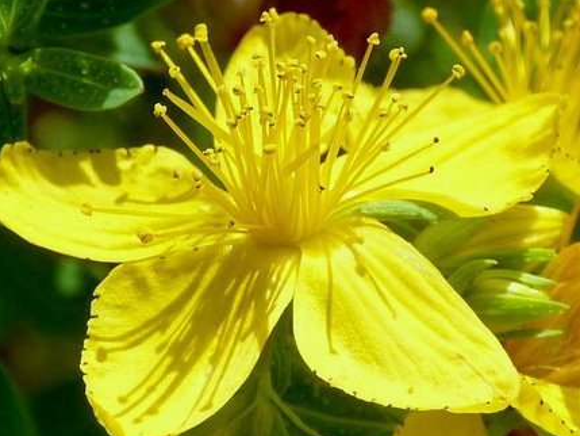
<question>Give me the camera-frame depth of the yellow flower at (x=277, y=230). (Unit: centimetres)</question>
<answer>The camera is separated from the yellow flower at (x=277, y=230) by 10.9cm.</answer>
